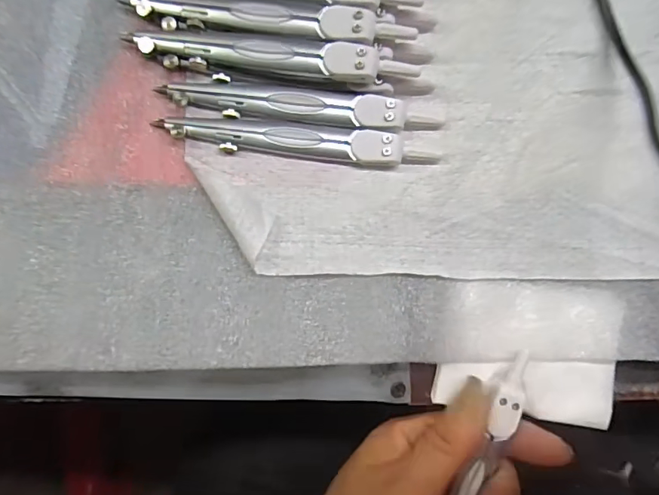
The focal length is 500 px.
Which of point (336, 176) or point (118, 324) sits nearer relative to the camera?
point (118, 324)

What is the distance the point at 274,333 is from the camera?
0.684ft

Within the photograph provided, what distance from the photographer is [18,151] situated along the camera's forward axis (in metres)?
0.224

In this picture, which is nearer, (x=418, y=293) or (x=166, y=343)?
(x=166, y=343)

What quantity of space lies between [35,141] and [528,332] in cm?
24.5

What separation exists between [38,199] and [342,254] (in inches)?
5.38

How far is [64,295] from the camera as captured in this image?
0.213m

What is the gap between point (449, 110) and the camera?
235 mm

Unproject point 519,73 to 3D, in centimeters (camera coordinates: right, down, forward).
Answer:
(9.1, -8.3, 23.9)

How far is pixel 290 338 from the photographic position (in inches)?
8.19

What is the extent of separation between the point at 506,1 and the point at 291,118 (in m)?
0.116

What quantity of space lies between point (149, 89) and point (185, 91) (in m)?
0.017

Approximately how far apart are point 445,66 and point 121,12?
5.93 inches

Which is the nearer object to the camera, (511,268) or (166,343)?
(166,343)

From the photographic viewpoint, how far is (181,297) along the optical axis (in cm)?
21.1

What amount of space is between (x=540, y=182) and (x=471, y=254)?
0.159 feet

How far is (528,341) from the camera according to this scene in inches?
9.38

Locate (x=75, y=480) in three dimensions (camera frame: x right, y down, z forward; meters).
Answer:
(-0.379, 0.346, 0.744)

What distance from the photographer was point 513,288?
240 millimetres

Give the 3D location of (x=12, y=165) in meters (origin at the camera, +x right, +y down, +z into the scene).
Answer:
(-0.142, -0.037, 0.223)

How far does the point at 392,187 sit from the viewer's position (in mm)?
231
